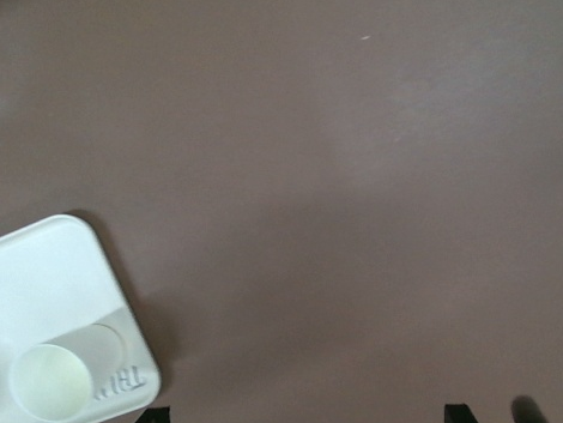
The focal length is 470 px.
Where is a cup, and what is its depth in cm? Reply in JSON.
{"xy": [49, 382], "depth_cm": 43.7}
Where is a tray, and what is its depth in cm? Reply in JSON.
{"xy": [36, 279], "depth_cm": 48.5}
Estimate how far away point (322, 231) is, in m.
0.466
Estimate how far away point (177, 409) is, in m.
0.507
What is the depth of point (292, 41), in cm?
43.6
